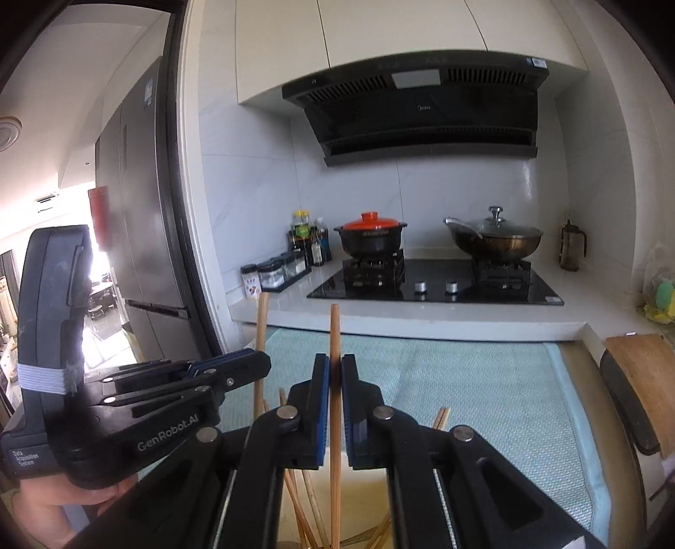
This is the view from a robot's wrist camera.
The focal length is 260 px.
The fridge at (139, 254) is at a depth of 90.1 cm.
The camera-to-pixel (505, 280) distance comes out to 65.9 cm.
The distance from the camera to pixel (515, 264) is 66.3 cm.
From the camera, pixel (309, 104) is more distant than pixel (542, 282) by 16.7 cm.
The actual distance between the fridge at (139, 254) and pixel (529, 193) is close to 169.5 cm.
